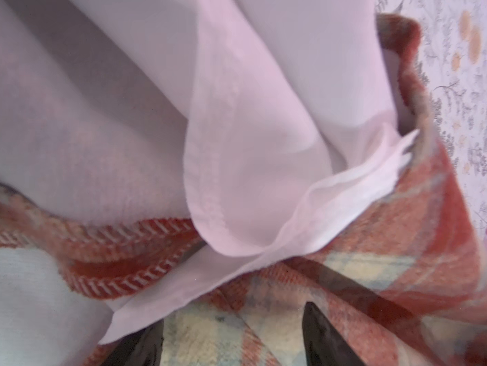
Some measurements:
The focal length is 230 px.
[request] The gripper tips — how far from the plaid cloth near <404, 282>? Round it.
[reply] 11 centimetres
